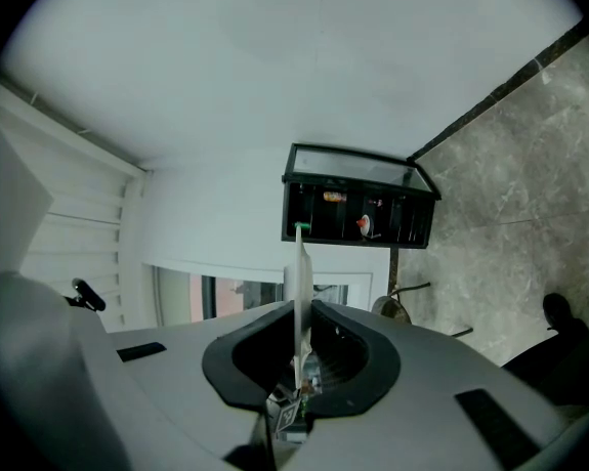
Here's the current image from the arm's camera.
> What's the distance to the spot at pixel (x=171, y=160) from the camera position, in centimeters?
Roughly 113.5 cm
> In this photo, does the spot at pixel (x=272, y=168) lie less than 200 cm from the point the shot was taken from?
Yes
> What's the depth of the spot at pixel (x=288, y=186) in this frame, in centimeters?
Roughly 79.5 cm
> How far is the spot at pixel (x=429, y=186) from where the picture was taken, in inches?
Roughly 30.4 in
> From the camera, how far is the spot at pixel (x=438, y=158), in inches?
Roughly 27.6 in
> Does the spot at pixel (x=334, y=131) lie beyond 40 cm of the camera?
Yes
